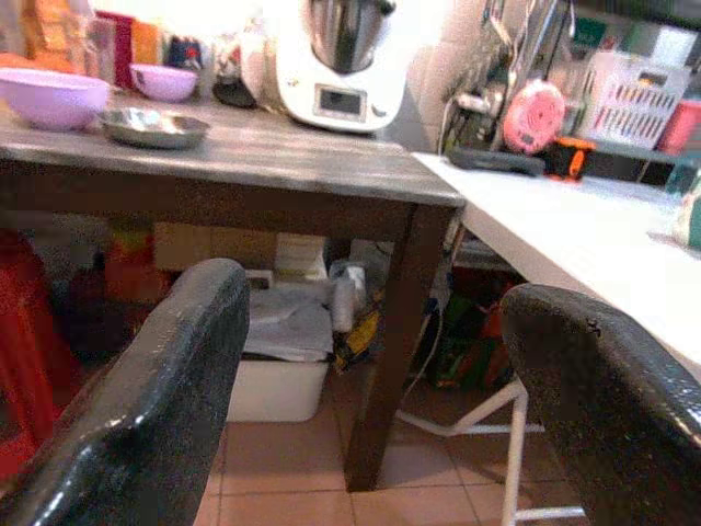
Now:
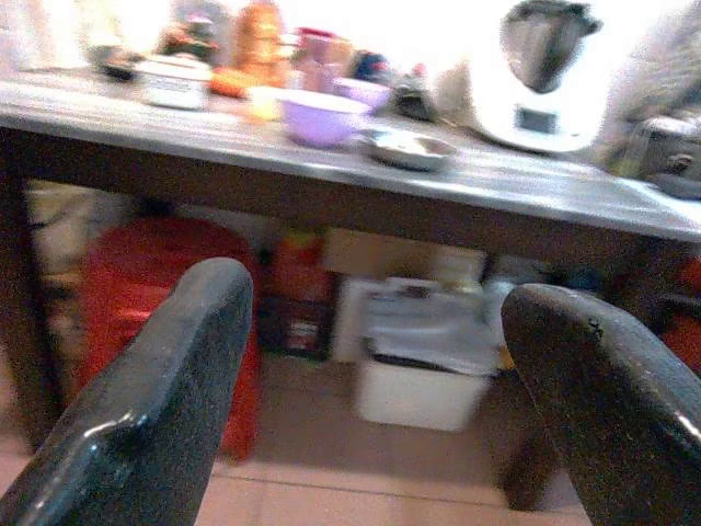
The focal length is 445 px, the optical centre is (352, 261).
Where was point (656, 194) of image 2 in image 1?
[443, 166]
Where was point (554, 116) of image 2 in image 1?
[359, 96]
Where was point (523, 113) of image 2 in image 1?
[328, 94]
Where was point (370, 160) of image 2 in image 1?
[109, 141]
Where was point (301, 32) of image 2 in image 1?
[96, 15]
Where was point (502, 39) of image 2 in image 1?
[304, 22]
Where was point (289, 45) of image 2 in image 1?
[83, 29]
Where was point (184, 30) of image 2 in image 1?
out of view
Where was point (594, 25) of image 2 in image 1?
[389, 7]
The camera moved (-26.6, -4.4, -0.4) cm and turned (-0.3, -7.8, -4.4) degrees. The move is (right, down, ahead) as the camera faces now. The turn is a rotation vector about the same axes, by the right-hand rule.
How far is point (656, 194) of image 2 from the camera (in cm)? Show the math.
Same point in image 1: (443, 166)
Lens distortion: small
With the camera's turn undone = (443, 166) rotated by (0.3, 7.8, 4.4) degrees = (516, 170)
Shift in x = 516 - 656 = -140 px
Pixels from centre = 516 - 352 = 164 px
Depth = (focal length * move right - pixels from centre * move ahead) / shift = (445 * (-26.6) - 164 * (-0.4)) / (-140) = (-11837 - (-65.6)) / (-140) = -11771.4 / (-140) = 84.1 cm
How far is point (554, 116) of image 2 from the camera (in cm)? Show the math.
Same point in image 1: (359, 96)
Lens distortion: small
With the camera's turn undone = (359, 96) rotated by (0.3, 7.8, 4.4) degrees = (433, 94)
Shift in x = 433 - 554 = -121 px
Pixels from centre = 433 - 352 = 81 px
Depth = (focal length * move right - pixels from centre * move ahead) / shift = (445 * (-26.6) - 81 * (-0.4)) / (-121) = (-11837 - (-32.4)) / (-121) = -11804.6 / (-121) = 97.6 cm
